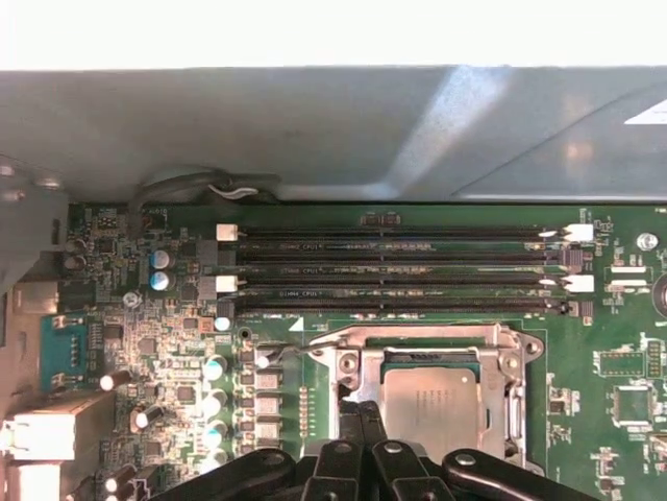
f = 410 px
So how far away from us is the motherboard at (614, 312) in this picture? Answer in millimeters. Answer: 181
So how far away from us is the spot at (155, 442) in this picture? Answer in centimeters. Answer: 18.0
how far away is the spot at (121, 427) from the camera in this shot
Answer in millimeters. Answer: 180
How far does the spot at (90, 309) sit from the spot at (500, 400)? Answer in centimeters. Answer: 18.2
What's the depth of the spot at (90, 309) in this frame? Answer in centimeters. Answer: 18.0
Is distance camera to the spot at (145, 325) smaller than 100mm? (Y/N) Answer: N.
